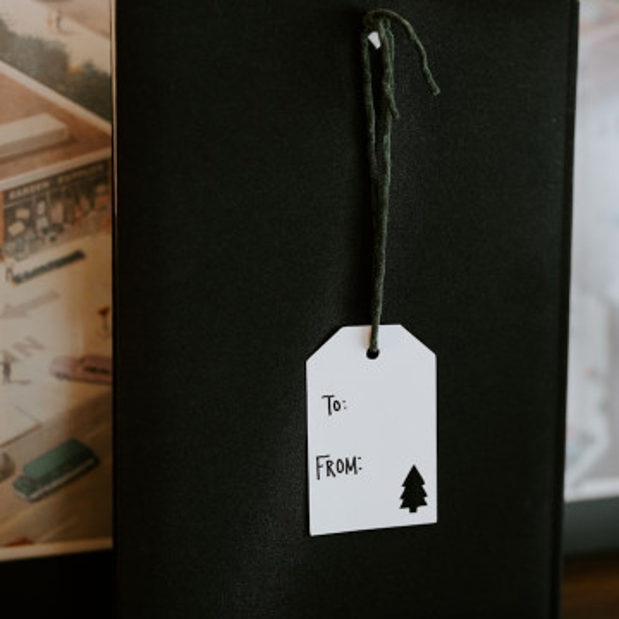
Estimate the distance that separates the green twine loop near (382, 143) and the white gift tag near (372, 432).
Estimated: 4.2 inches.
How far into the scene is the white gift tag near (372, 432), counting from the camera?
About 19.6 inches.
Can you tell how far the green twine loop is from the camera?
Around 19.3 inches.
